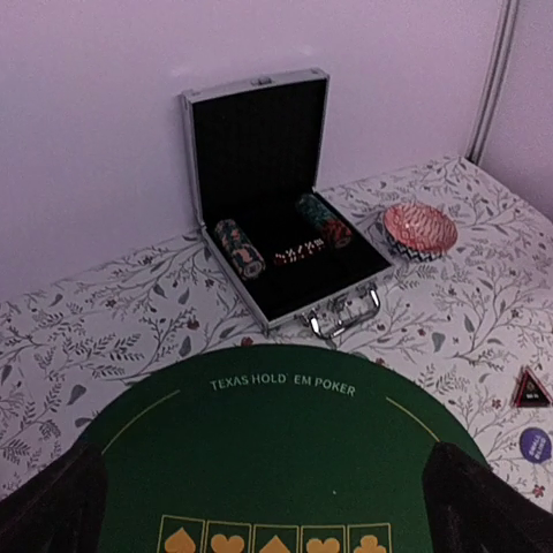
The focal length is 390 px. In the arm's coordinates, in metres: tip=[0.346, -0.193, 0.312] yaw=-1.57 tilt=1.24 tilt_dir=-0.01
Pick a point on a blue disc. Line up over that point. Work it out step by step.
Blue disc: pixel (535, 440)
Spot straight below the gripper: below the image
Error right in the image ~ 0.327 m
Error up in the image ~ 0.087 m
Image right, in the arm's axes = (cos(yaw), sin(yaw)) = (cos(-1.57), sin(-1.57)) = (0.001, -1.000)
Image up, in the arm's axes = (-sin(yaw), cos(yaw)) = (1.000, 0.001)
Move = error right * image right + error up * image up = 0.327 * (0.001, -1.000) + 0.087 * (1.000, 0.001) = (0.087, -0.327) m
New position = tip + move = (0.346, -0.193) + (0.087, -0.327) = (0.433, -0.520) m
Distance to move = sqrt(0.087**2 + (-0.327)**2) = 0.338 m
Lined up to begin with (within 0.02 m)? 0.338 >= 0.02, so no
